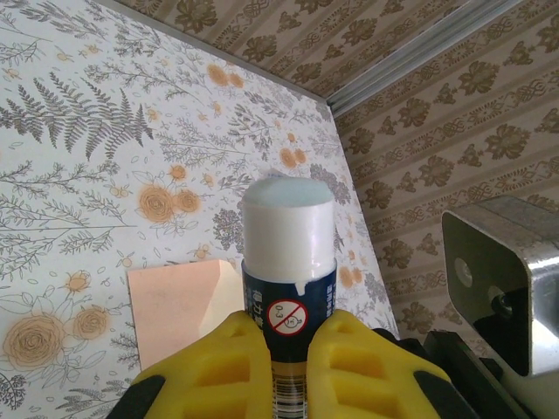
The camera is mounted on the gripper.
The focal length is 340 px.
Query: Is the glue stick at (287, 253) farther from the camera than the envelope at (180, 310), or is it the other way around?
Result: the envelope
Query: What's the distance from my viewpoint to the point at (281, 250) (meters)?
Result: ~0.078 metres
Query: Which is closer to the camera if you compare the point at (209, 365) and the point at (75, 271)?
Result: the point at (209, 365)
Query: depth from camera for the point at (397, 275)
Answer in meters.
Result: ~0.753 metres
